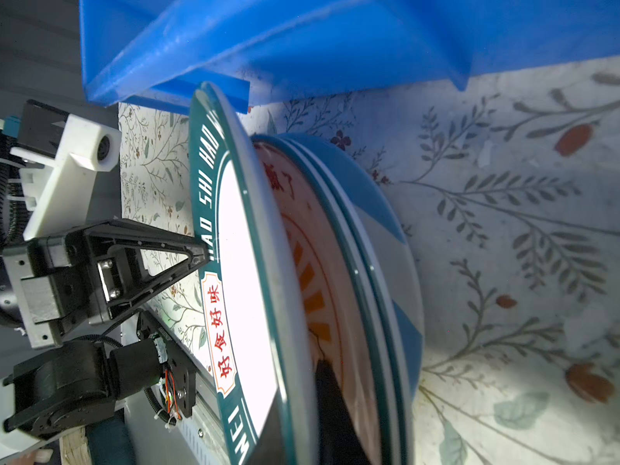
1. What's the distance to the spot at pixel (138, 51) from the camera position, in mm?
Roughly 103mm
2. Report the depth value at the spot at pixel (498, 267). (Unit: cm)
Roughly 11cm
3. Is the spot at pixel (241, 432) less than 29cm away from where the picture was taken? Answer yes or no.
Yes
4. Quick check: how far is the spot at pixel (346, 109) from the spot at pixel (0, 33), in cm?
Roughly 65cm
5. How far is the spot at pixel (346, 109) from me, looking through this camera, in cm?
Roughly 15cm
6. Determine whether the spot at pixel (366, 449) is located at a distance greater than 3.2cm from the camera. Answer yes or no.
Yes
